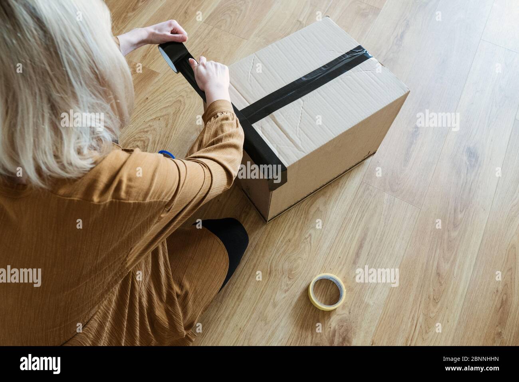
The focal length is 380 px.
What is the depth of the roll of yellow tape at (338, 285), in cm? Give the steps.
Edges: (307, 291), (345, 291)
Real span ≈ 11.4 cm
Span in the image = 345 - 307 = 38 px
Depth = focal length × real span / span in the image = 380 × 11.4 / 38 = 114.0 cm
